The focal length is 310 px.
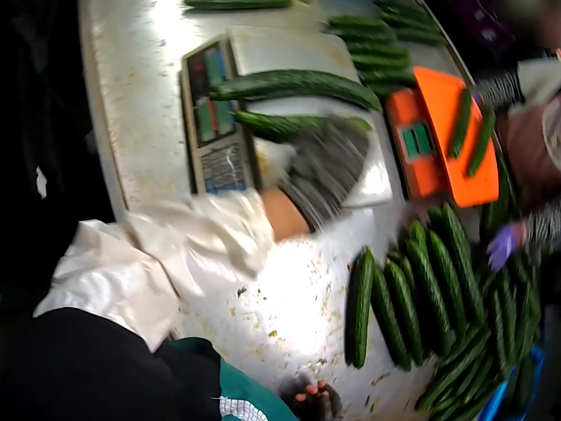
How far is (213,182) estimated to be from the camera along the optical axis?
0.451m

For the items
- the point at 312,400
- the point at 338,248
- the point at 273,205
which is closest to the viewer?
the point at 273,205

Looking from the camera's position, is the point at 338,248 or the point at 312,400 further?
the point at 338,248

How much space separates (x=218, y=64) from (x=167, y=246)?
1.123ft

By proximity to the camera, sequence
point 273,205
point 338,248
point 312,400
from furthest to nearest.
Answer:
point 338,248, point 312,400, point 273,205

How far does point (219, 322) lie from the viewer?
0.460 meters

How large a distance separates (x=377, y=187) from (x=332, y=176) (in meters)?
0.223

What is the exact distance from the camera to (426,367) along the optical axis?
1.939ft

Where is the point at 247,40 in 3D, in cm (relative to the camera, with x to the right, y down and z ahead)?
(-4.6, -27.6, 44.1)

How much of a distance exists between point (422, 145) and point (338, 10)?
1.369 feet

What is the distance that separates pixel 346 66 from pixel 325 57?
0.043 meters

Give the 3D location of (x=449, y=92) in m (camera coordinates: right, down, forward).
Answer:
(0.394, -0.261, 0.586)

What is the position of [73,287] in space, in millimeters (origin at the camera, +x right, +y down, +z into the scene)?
(-160, 62, 195)

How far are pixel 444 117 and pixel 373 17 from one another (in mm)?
371

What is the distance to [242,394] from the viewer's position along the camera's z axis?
9.83 inches

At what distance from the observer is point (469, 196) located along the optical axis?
1.758ft

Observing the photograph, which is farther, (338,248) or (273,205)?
(338,248)

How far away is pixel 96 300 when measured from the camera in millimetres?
193

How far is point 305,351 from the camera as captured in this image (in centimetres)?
50.4

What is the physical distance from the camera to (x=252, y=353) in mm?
468

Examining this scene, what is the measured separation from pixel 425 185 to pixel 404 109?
0.555ft

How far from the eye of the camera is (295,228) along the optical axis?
29.0 centimetres
